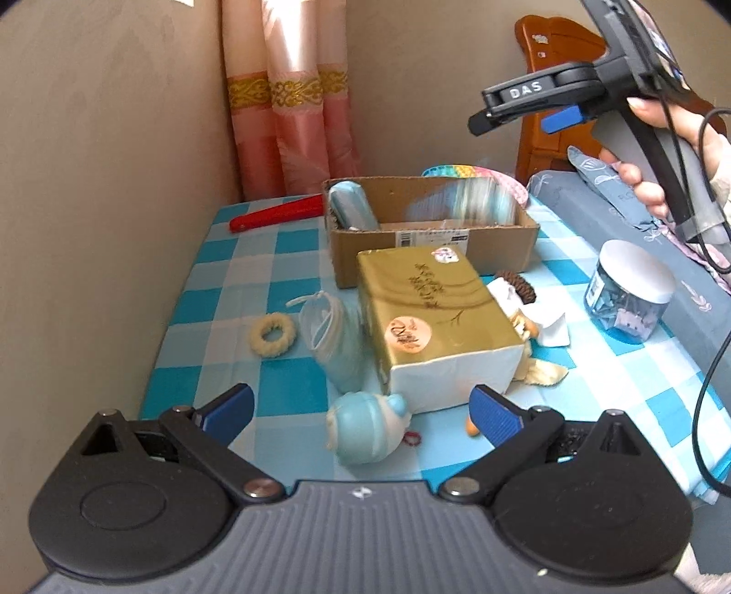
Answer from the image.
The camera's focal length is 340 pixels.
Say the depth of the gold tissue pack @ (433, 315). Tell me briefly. The camera is separated from the gold tissue pack @ (433, 315) by 23 cm.
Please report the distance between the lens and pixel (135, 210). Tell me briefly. Looking through the camera, pixel (135, 210) is about 26 cm away.
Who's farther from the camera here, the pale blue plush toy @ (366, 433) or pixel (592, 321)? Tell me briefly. Of the pale blue plush toy @ (366, 433) and pixel (592, 321), the camera is farther from pixel (592, 321).
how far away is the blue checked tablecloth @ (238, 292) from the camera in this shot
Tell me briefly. Seen from the camera, the blue checked tablecloth @ (238, 292) lies at a depth of 35 cm.
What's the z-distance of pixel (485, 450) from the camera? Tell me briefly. Seen from the camera, pixel (485, 450) lies at a depth of 21 cm.
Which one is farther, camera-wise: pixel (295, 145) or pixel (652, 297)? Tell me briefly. For pixel (295, 145) versus pixel (652, 297), the deeper object is pixel (295, 145).
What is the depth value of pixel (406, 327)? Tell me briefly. Seen from the camera, pixel (406, 327) lies at a depth of 22 cm.
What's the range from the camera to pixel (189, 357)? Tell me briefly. Looking through the camera, pixel (189, 357) is about 28 cm away.
